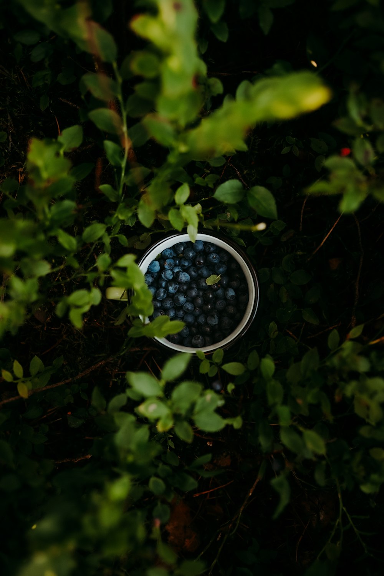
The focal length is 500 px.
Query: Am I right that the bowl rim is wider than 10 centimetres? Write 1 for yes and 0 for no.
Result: 0
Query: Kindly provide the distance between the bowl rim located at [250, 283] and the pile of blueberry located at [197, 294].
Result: Looks like 4.0 centimetres.
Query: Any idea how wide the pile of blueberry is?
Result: About 7.4 centimetres, judging by the image.
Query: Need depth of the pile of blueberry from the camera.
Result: I'd say 35.9 centimetres.
